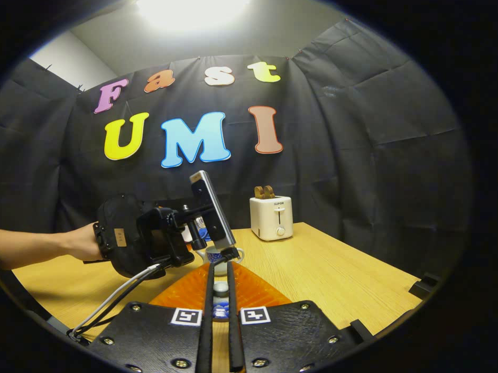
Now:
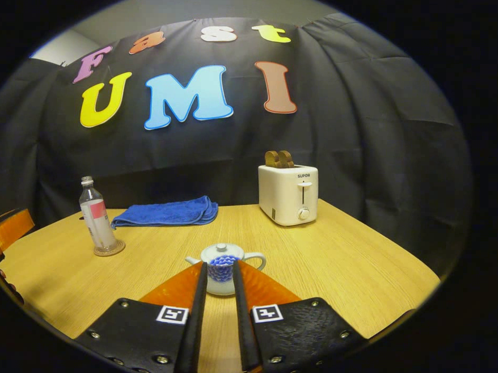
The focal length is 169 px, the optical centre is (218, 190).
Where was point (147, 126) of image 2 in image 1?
[163, 164]
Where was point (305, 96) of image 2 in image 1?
[290, 134]
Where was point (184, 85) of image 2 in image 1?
[192, 130]
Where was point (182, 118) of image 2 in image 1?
[191, 159]
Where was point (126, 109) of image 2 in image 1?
[145, 147]
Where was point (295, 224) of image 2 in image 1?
[275, 239]
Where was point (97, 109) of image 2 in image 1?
[120, 144]
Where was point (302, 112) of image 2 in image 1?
[287, 150]
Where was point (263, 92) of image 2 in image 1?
[255, 135]
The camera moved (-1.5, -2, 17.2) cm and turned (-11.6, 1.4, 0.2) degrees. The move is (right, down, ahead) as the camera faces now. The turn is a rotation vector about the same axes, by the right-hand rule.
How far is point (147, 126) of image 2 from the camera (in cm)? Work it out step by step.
Same point in image 1: (163, 164)
Lens distortion: too large to triangulate
Estimated depth: about 58.3 cm
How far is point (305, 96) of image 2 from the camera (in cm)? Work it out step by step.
Same point in image 1: (290, 134)
Lens distortion: too large to triangulate
Estimated depth: about 55.7 cm
